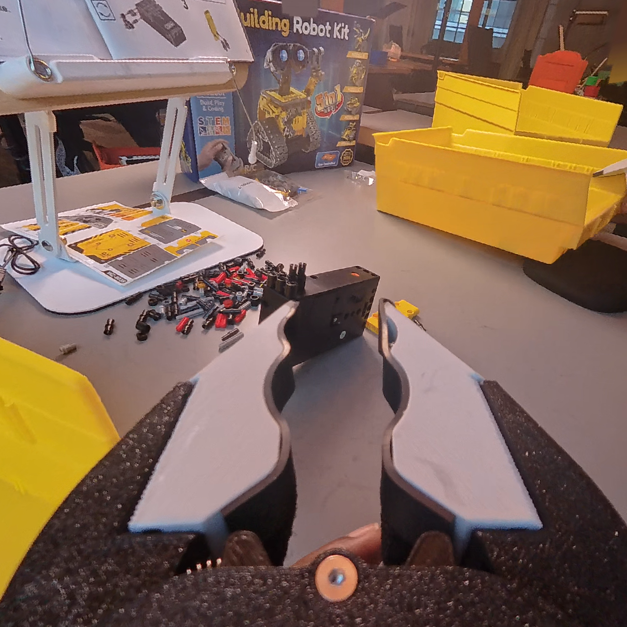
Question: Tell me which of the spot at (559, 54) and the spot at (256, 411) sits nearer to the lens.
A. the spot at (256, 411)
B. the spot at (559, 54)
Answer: A. the spot at (256, 411)

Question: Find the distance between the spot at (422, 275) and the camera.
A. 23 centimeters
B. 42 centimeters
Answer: B. 42 centimeters

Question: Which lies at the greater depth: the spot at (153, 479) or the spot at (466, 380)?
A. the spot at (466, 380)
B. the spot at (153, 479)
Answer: A. the spot at (466, 380)

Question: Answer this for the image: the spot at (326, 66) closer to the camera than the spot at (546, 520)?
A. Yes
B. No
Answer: B. No

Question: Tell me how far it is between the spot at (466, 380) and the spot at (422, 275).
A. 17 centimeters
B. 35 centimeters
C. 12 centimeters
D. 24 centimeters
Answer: B. 35 centimeters

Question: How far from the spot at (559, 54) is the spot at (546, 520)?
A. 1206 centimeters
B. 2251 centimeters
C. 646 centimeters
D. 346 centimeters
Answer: D. 346 centimeters

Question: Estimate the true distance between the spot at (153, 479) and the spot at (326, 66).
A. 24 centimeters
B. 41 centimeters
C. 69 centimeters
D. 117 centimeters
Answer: C. 69 centimeters

